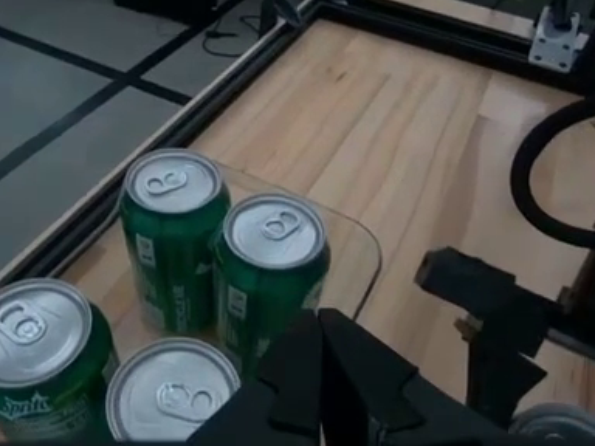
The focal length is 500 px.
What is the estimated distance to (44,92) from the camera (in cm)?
194.2

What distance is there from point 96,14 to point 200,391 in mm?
2635

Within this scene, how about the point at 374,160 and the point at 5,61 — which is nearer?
the point at 374,160

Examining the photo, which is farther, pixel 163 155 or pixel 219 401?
pixel 163 155

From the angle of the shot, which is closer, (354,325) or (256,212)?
(354,325)

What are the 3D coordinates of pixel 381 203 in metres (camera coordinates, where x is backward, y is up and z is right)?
(-0.474, 0.017, 0.077)

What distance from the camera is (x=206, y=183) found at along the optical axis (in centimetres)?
28.4

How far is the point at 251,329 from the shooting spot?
0.28 meters

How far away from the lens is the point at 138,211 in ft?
0.89

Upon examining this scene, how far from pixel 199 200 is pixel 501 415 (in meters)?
0.18

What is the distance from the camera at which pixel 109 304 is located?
363 millimetres

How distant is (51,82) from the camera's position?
1.99 meters

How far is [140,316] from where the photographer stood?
14.07 inches

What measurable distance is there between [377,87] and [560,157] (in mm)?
214

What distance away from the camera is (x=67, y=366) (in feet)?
0.65

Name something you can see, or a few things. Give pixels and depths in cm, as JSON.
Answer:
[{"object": "green can", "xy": [36, 369], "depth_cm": 19.5}]

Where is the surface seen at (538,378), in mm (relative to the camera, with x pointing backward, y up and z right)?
(-211, -65, 100)

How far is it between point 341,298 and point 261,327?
13.0 cm
